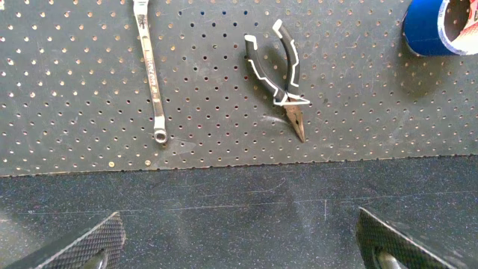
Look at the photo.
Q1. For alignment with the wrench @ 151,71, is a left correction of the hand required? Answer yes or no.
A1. yes

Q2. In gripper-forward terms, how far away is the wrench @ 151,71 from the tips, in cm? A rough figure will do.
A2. About 22 centimetres, forward only.

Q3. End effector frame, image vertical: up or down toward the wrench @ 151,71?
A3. Up, in the camera frame.

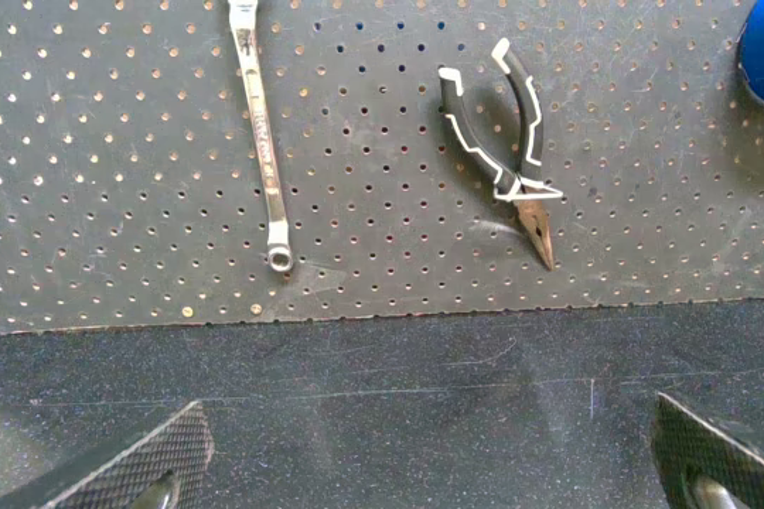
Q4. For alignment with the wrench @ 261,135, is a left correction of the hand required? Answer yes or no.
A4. yes

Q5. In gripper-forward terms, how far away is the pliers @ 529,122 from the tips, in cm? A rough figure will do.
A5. About 24 centimetres, forward only.

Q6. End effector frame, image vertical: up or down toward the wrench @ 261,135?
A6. Up, in the camera frame.

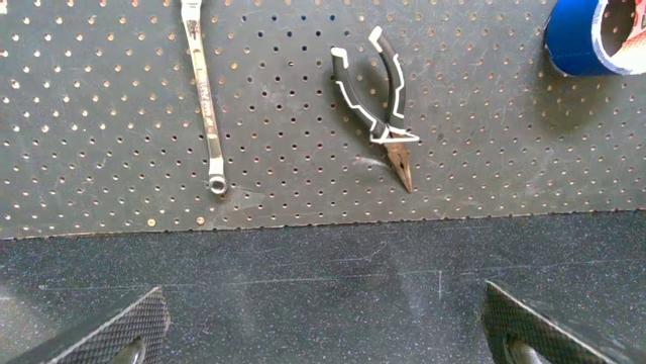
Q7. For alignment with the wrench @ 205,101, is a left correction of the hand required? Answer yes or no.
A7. yes

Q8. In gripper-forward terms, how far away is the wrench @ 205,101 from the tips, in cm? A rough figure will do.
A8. About 22 centimetres, forward only.

